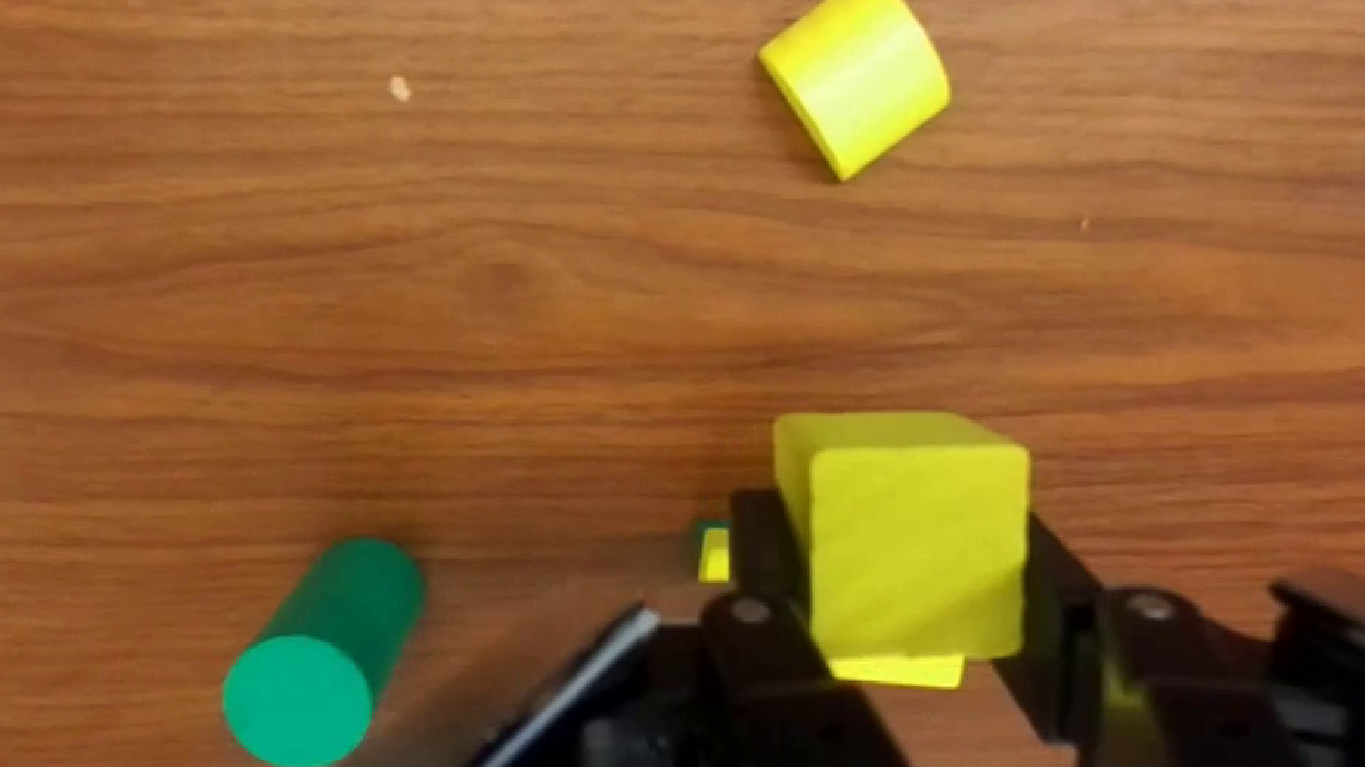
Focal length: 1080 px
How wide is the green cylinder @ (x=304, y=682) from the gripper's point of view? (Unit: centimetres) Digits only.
3.0
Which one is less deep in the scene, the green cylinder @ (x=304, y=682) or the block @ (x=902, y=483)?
block
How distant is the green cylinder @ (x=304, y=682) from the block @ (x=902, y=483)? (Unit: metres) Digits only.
0.140
